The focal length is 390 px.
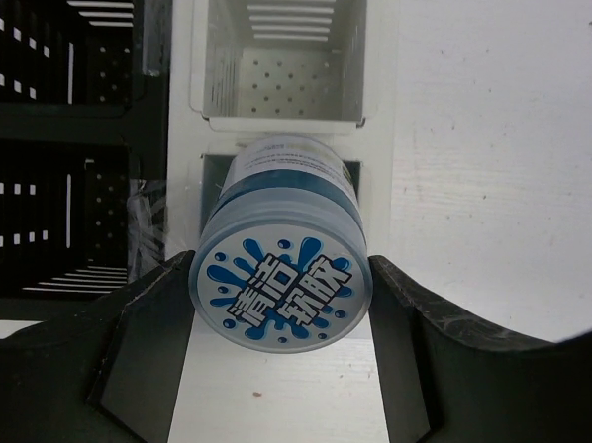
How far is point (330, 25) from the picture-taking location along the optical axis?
23.9cm

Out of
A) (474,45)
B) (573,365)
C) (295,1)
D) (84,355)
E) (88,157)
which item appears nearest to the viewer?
(573,365)

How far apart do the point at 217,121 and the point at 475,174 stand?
0.750ft

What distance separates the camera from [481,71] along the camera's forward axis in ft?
1.027

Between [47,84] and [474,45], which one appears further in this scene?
[474,45]

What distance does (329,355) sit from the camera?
0.322 m

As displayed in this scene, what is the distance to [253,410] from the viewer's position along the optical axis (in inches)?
12.70

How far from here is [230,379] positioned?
1.053 ft

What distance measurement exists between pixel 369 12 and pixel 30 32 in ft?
0.635

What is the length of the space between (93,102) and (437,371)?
0.969 feet

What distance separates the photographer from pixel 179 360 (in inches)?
4.88

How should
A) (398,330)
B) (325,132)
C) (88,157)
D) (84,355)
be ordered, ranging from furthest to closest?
(88,157) → (325,132) → (398,330) → (84,355)

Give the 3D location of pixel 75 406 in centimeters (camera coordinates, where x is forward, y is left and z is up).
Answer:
(6.8, 3.9, -3.3)

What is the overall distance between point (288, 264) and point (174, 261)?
0.130 feet

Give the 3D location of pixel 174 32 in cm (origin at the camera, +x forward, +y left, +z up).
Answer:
(18.0, 5.7, 8.8)

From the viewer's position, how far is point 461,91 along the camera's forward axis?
12.34 inches

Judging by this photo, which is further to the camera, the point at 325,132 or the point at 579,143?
the point at 579,143

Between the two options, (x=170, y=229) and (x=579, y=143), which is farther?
(x=579, y=143)

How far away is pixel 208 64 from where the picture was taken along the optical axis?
18.6cm

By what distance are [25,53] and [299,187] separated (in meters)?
0.202

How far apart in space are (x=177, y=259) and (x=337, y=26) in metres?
0.185

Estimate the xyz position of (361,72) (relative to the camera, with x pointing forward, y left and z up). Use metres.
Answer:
(0.188, -0.032, 0.072)

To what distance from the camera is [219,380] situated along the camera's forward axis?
32.1 centimetres
